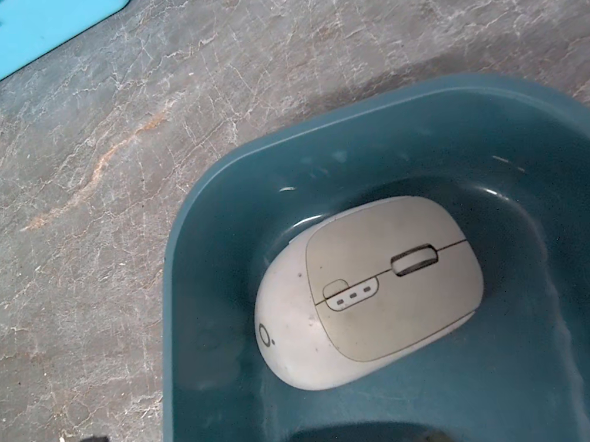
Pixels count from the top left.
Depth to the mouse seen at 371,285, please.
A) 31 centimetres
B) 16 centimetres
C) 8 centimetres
B
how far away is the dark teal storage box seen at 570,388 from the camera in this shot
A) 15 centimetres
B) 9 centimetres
A
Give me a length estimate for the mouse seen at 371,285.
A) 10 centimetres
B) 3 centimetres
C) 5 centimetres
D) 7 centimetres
A
